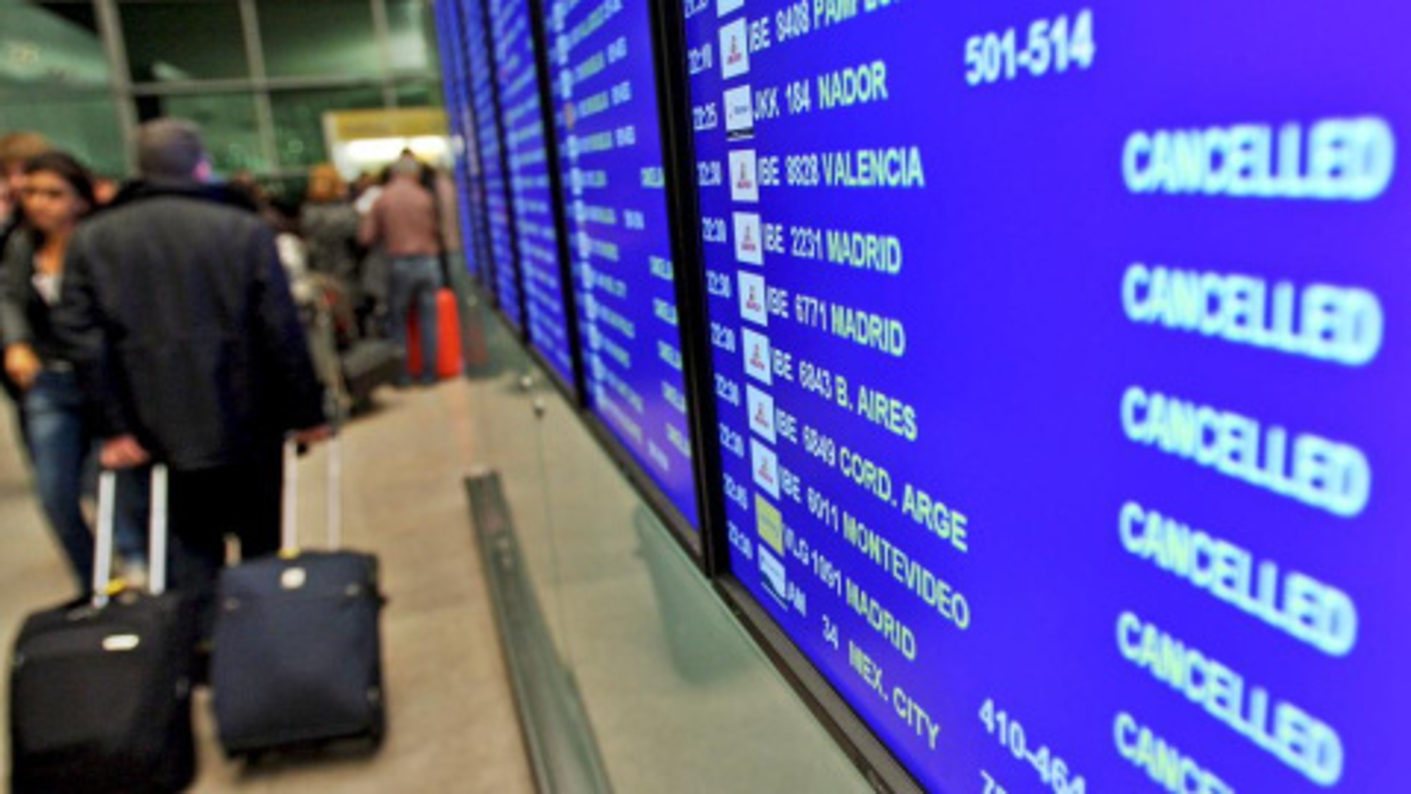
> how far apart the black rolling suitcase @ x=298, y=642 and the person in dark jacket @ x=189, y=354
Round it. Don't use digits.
Three feet
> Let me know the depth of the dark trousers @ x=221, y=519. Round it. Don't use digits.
Sixteen feet
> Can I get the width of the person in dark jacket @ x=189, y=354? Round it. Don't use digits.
Two feet
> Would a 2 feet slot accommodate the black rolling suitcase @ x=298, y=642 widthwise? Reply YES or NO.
YES
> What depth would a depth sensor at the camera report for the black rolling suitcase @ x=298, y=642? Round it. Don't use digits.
Fourteen feet
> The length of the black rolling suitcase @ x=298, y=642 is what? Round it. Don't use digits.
Three feet
